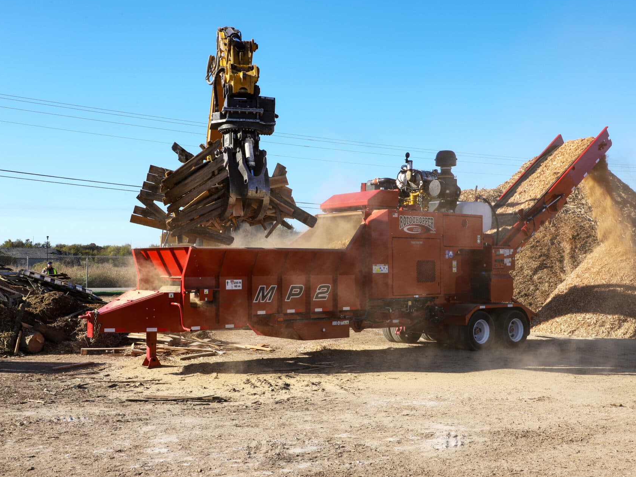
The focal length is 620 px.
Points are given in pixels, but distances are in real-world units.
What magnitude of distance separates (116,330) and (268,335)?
274 centimetres

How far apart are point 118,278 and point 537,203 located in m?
25.3

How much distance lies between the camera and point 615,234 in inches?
763

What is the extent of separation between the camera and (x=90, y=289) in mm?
32157

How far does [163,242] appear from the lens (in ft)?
38.9

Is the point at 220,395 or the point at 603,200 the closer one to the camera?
the point at 220,395

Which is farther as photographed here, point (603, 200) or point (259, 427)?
point (603, 200)

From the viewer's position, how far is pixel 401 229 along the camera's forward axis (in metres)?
12.7

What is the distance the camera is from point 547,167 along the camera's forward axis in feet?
64.9

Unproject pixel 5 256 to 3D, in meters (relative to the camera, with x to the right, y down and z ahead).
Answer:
(-16.12, 0.93, 32.05)

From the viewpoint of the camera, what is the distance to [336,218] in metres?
13.5

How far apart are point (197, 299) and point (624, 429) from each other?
6666mm

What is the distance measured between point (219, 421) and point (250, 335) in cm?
982

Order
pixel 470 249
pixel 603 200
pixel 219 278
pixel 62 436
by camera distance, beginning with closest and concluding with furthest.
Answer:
pixel 62 436, pixel 219 278, pixel 470 249, pixel 603 200

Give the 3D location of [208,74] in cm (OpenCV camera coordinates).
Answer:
(-213, -317, 1203)

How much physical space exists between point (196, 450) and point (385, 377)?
5037mm

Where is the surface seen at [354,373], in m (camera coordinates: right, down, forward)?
(0.66, 2.43, 11.00)

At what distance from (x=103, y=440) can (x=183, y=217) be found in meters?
4.86

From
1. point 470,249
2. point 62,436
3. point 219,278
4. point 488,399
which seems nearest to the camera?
point 62,436

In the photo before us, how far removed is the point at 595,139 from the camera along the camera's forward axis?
16.5m

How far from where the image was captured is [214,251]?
10484 mm

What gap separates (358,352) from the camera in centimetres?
1377
